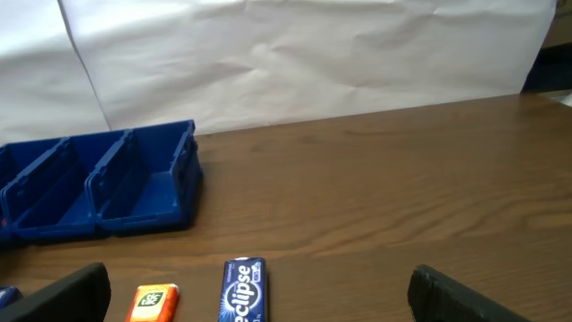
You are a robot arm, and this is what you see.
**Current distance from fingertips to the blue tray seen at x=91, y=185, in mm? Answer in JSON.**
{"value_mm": 318}

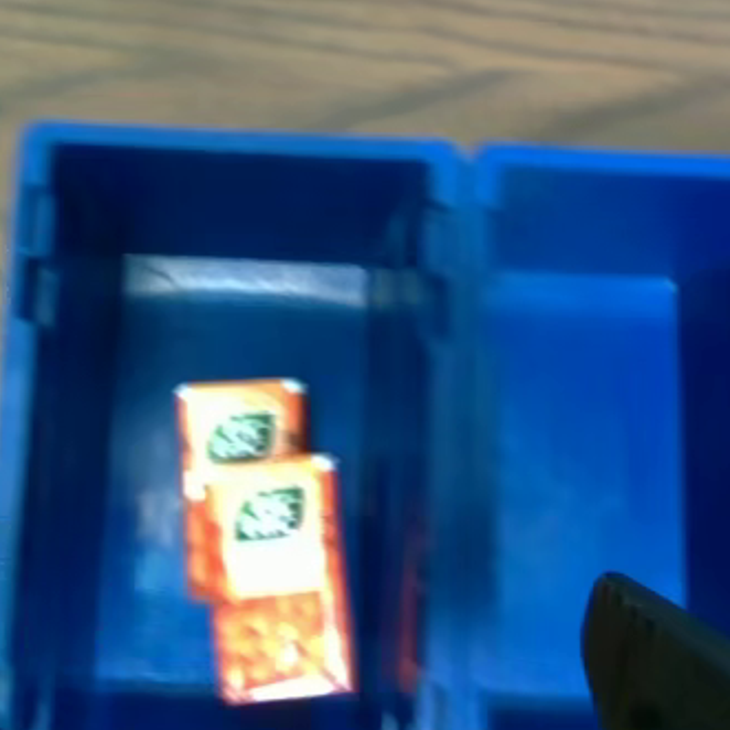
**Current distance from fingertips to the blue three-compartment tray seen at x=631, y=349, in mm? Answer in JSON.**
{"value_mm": 184}

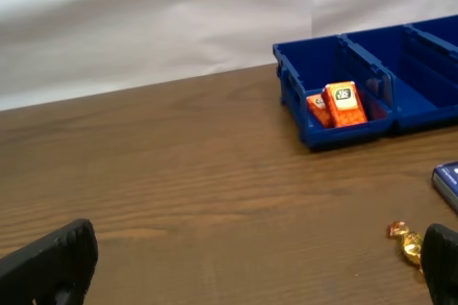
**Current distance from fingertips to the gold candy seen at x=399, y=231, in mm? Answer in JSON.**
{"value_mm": 230}

